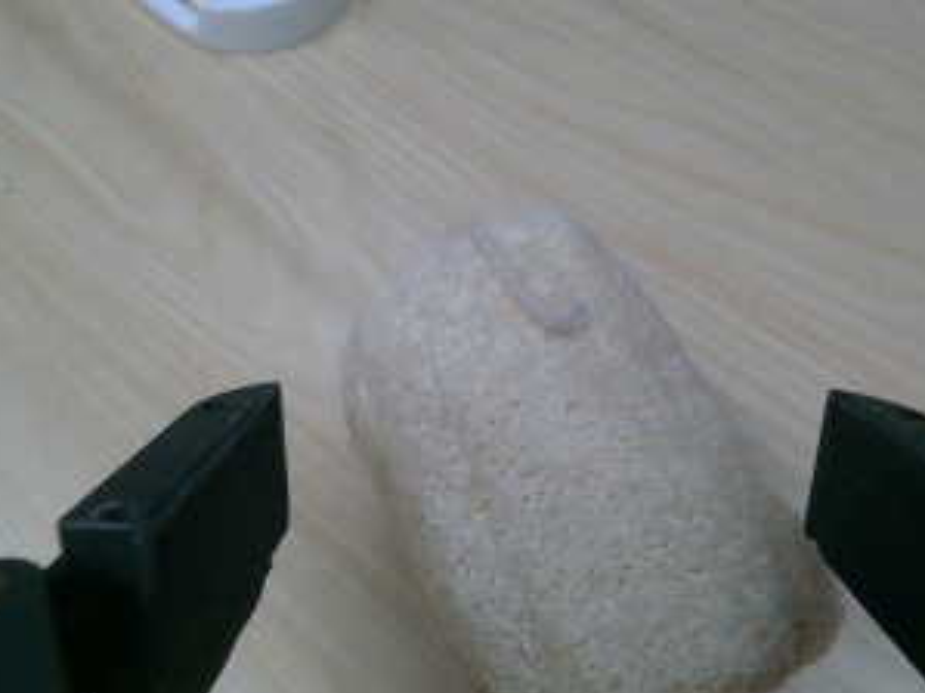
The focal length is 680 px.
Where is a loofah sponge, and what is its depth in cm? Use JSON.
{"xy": [626, 580], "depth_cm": 9.2}
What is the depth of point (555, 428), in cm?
10.0
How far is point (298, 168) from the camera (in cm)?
20.4
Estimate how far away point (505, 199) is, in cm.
20.0
